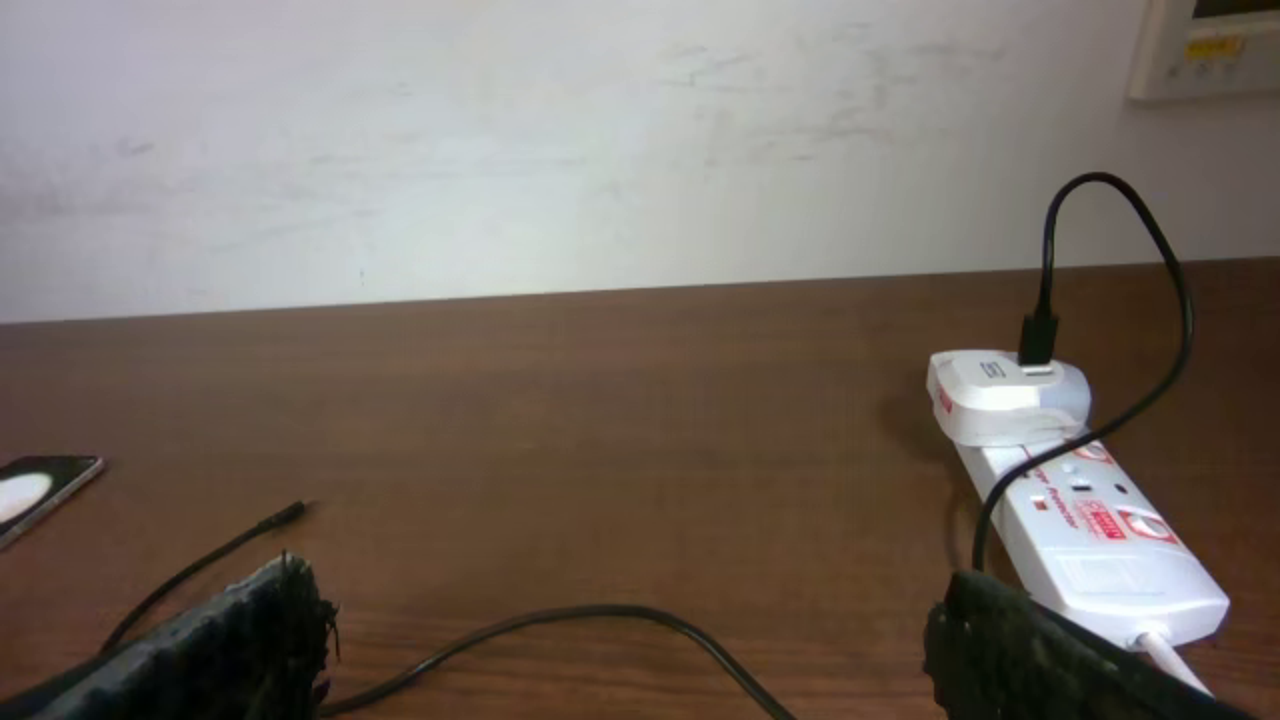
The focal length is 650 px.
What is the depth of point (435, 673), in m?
0.28
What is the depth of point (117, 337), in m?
0.66
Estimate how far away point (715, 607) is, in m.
0.30
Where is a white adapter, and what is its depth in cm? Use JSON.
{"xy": [1007, 403], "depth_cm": 32.8}
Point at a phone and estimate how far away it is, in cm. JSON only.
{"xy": [43, 481], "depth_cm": 43.3}
